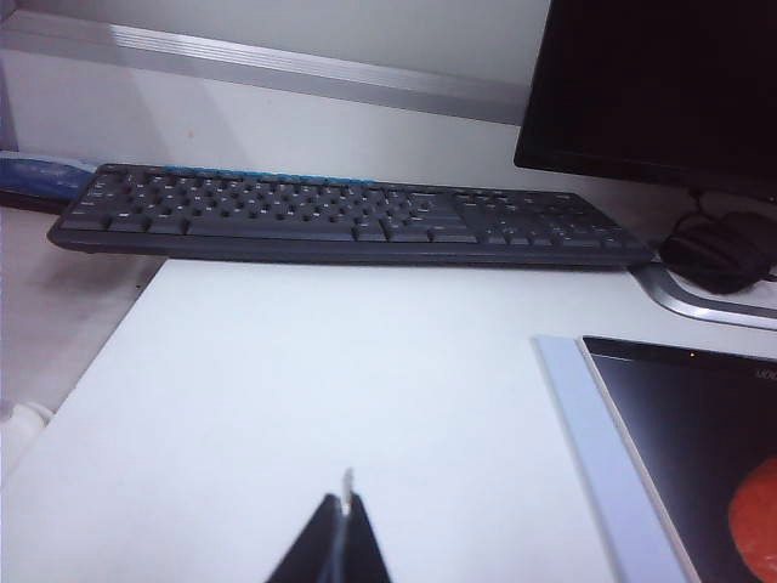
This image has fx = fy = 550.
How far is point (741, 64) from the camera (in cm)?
36.8
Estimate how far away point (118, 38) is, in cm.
51.0
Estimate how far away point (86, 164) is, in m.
0.548
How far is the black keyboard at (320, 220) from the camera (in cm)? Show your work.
Actual span ≈ 42.2 cm
Opposite edges: (70, 206), (634, 239)
Span in pixels = √((634 - 70)² + (239 - 206)²) = 565 px
Depth = focal length · actual span / span in pixels = 550 · 42.2 / 565 = 41.1 cm
